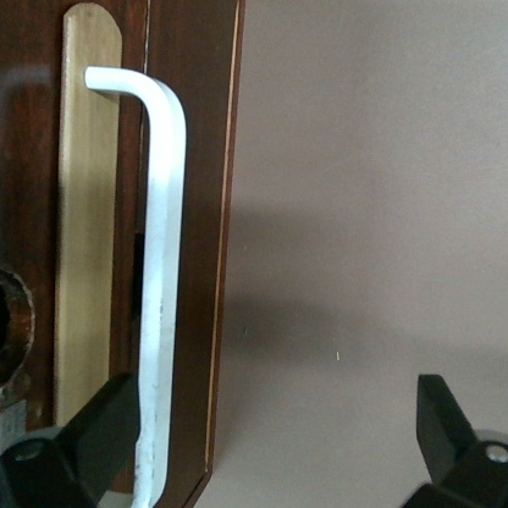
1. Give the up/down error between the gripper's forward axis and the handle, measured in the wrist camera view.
99 mm up.
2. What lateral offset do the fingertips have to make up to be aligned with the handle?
35 mm left.
